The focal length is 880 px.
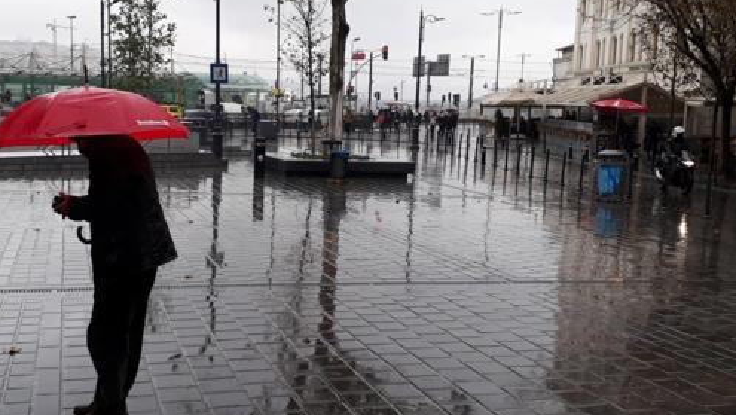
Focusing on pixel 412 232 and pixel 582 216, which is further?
pixel 582 216

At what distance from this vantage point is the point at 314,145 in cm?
2273

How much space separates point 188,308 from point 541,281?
391cm

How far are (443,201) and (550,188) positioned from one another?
4.61 metres

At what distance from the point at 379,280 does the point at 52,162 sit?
14082 mm

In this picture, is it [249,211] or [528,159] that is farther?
[528,159]

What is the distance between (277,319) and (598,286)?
375 cm

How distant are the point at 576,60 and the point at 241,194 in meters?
47.6

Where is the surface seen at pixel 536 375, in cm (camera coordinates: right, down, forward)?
(115, 116, 621)

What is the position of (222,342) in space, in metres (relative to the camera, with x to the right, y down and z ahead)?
(-1.10, 1.02, 6.62)

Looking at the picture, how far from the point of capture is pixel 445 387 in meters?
5.85

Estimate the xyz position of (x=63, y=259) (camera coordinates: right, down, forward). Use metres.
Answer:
(-3.38, 0.58, 9.61)

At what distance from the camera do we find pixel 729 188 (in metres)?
22.1

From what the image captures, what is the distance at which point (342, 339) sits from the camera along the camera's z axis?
6884mm

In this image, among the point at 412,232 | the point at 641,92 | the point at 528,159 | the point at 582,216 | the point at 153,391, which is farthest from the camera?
the point at 641,92

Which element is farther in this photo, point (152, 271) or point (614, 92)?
point (614, 92)

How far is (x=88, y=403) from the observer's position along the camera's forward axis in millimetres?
5142

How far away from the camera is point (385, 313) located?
25.6 feet

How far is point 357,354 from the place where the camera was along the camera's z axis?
651 cm

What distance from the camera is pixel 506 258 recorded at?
432 inches

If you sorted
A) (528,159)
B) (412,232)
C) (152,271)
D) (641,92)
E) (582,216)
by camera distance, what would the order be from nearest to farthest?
(152,271) < (412,232) < (582,216) < (528,159) < (641,92)

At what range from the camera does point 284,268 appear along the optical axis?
961 centimetres

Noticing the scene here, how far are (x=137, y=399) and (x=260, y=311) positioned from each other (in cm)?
237
